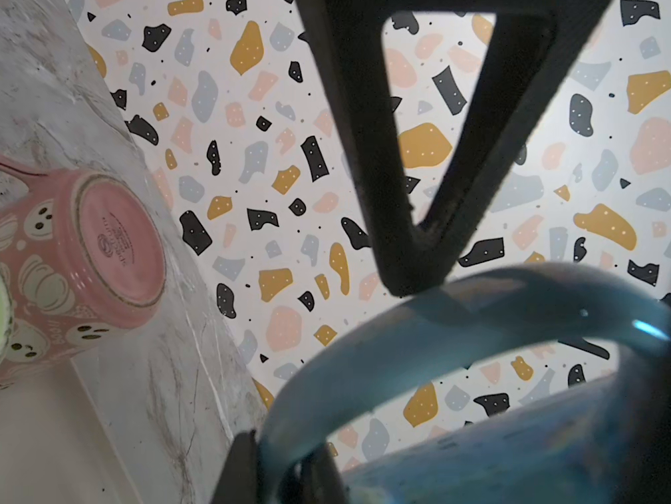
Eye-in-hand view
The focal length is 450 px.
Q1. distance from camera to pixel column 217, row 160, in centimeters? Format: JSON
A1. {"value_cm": 58.8}

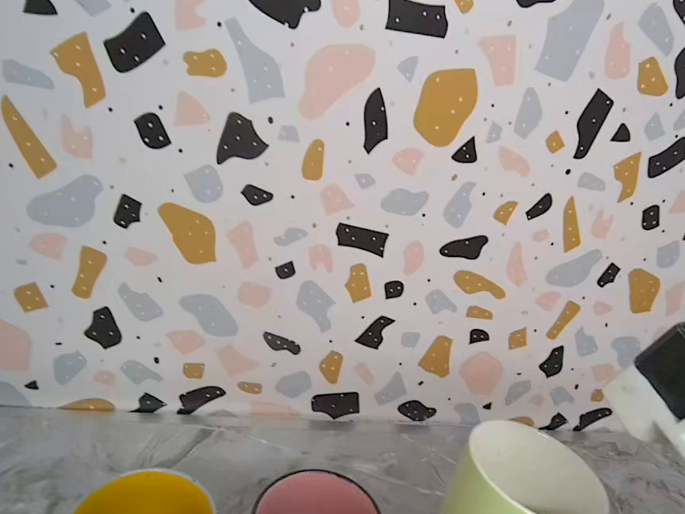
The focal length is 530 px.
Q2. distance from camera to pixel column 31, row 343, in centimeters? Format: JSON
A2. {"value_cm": 53.5}

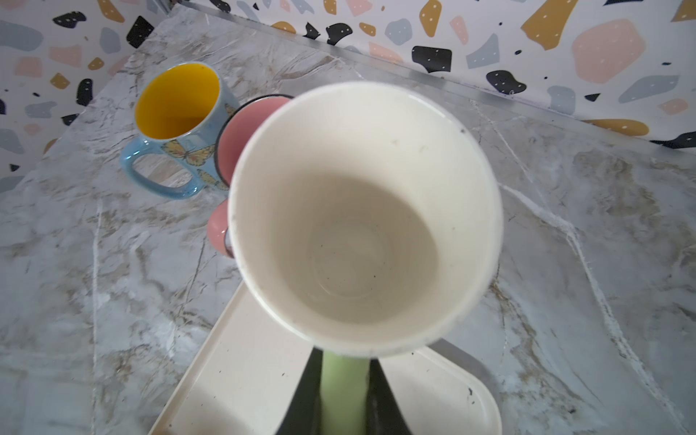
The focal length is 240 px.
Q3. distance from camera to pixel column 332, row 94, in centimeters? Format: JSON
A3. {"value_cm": 8.6}

